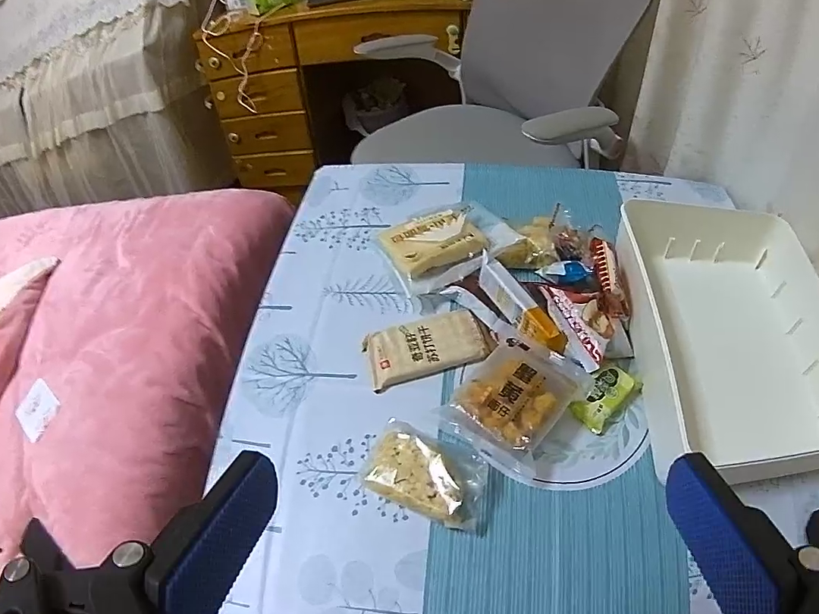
Input: If this shot were displayed unmirrored, unlike a selfie preview, is the cracker pack at (428, 347) on the left or right of the small green packet at (608, 393)?
Output: left
Input: In Hebrew reading order, which of the small green packet at (608, 393) or the cracker pack at (428, 347) would be read last?
Output: the cracker pack
Input: Flicking between left and right images of a stereo camera here, which would appear to jump more: the grey chair at (530, 61) or the cracker pack at (428, 347)?
Output: the cracker pack
Input: In a nearest-first ordering of the grey chair at (530, 61) and the cracker pack at (428, 347) by distance from the camera, would placing the cracker pack at (428, 347) second be wrong or correct?
Output: wrong
